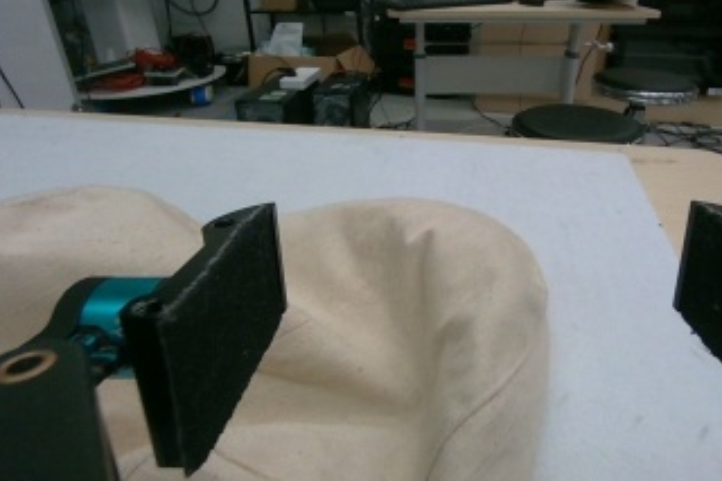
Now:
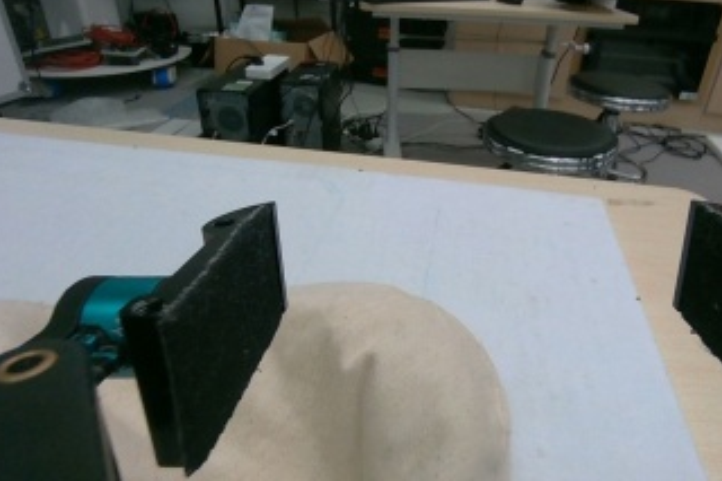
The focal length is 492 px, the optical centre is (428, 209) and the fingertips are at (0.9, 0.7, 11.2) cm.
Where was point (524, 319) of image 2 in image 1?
[556, 239]
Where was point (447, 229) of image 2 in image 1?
[483, 177]
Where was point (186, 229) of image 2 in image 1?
[229, 195]
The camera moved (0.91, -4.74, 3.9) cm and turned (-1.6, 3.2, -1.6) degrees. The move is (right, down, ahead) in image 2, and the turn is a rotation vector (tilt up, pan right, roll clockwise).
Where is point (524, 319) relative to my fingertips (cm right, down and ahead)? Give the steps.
Same point in image 1: (556, 239)
Lens distortion: small
Without the rotation = (556, 239) rotated by (1.6, -3.2, 1.6) degrees = (526, 228)
Parallax in y = 228 - 319 = -91 px
Pixels from centre = 228 - 209 = 19 px
Depth = (focal length · move down - pixels from centre · move ahead) / parallax = (492 · (-4.74) - 19 · 3.9) / (-91) = (-2332.08 - 74.1) / (-91) = -2406.18 / (-91) = 26.4 cm
Right of the camera = (x - centre x) · depth / focal length = (524 - 428) · 26.4 / 492 = 5.2 cm
Down from the camera = (y - centre y) · depth / focal length = (319 - 209) · 26.4 / 492 = 5.9 cm
From the fingertips = (right, down, depth) - fingertips = (5.2, 5.9, 26.4) - (0.9, 0.7, 11.2) = (4.3, 5.2, 15.2) cm
Is that point where the fingertips would close? no
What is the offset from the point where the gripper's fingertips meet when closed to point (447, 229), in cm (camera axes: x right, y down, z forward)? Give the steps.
Same point in image 1: (483, 177)
Lens distortion: small
Without the rotation = (483, 177) rotated by (1.6, -3.2, 1.6) degrees = (456, 165)
Parallax in y = 165 - 229 = -64 px
Pixels from centre = 165 - 209 = -44 px
Depth = (focal length · move down - pixels from centre · move ahead) / parallax = (492 · (-4.74) - (-44) · 3.9) / (-64) = (-2332.08 - (-171.6)) / (-64) = -2160.48 / (-64) = 33.8 cm
Right of the camera = (x - centre x) · depth / focal length = (447 - 428) · 33.8 / 492 = 1.3 cm
Down from the camera = (y - centre y) · depth / focal length = (229 - 209) · 33.8 / 492 = 1.4 cm
From the fingertips = (right, down, depth) - fingertips = (1.3, 1.4, 33.8) - (0.9, 0.7, 11.2) = (0.4, 0.7, 22.6) cm
Is that point where the fingertips would close? no
